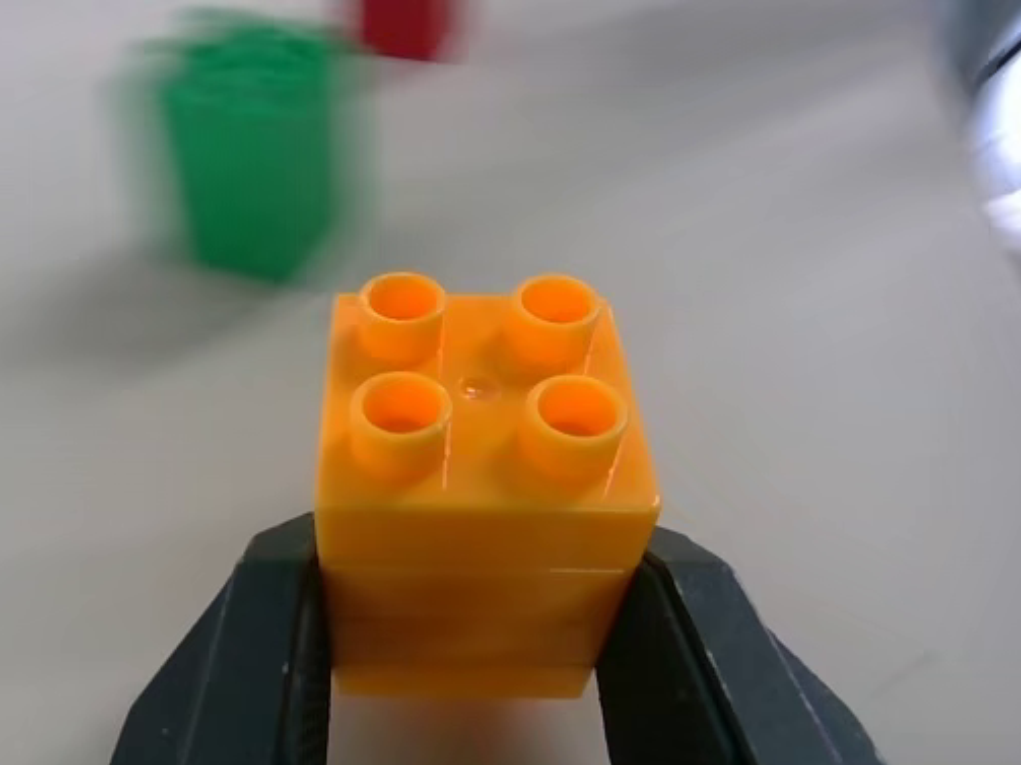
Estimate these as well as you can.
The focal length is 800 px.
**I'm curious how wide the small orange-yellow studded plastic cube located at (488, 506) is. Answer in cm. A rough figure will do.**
3 centimeters

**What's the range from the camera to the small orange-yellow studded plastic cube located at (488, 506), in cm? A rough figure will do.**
7 centimeters

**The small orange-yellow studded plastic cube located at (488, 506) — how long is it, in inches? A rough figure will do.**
2 inches

